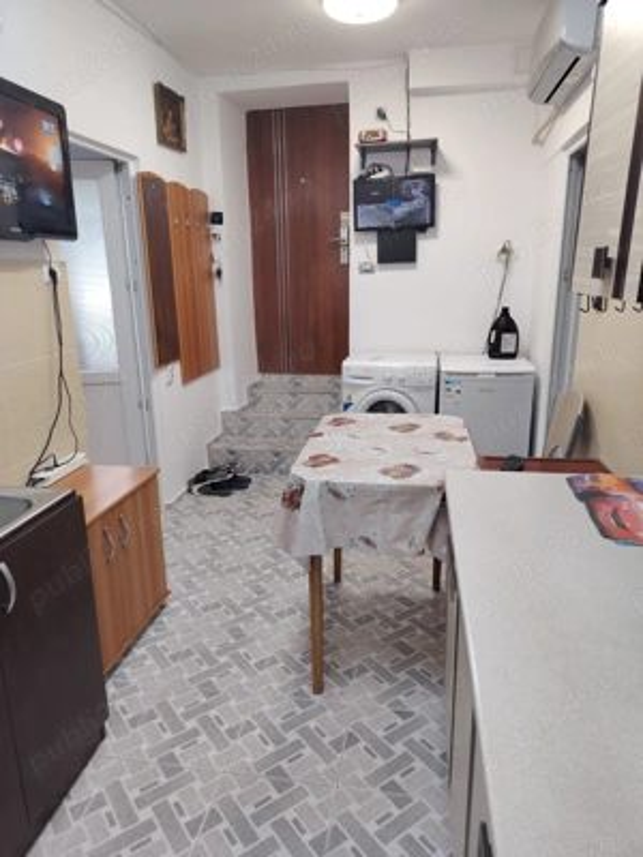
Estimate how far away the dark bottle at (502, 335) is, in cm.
389.1
